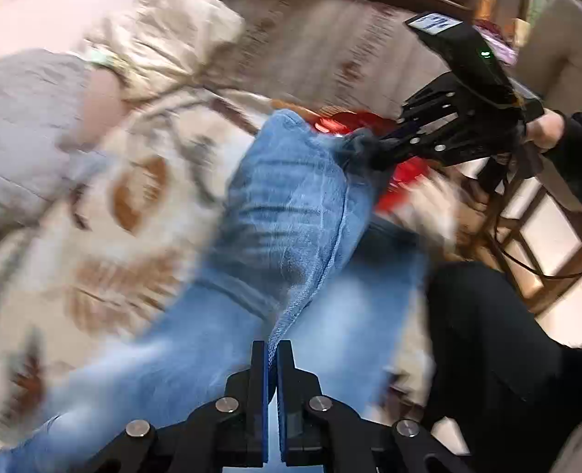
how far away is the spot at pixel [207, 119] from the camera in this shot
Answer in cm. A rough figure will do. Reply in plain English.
50 cm or so.
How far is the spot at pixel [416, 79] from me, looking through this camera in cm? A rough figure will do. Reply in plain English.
Its depth is about 42 cm.
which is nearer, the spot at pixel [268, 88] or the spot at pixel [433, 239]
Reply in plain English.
The spot at pixel [433, 239] is nearer the lens.
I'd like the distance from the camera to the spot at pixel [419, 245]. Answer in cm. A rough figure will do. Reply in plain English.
About 32 cm from the camera.
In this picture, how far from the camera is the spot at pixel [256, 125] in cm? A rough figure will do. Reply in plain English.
It's 49 cm away.
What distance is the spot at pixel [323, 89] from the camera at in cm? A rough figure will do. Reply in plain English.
I'd estimate 50 cm.
